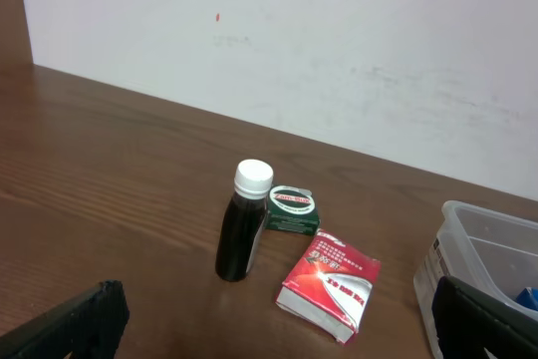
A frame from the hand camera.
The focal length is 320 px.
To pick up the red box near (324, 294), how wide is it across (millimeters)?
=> 66 mm
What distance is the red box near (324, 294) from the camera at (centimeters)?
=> 26.8 cm
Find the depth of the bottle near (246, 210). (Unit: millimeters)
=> 262 mm
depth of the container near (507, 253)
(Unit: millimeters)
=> 325 mm
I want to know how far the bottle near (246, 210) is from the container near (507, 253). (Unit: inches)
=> 10.7 in
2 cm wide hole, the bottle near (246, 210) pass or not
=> no
